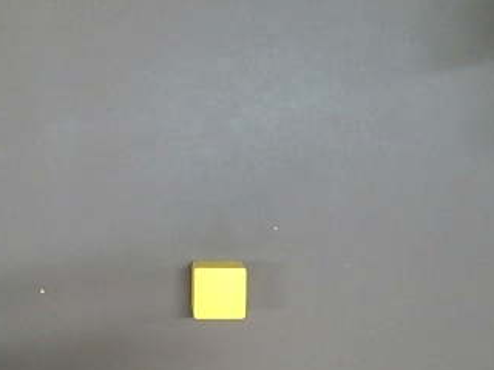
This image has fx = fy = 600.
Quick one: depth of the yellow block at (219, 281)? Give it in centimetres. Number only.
57.1
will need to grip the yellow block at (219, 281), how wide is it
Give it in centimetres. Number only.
5.2
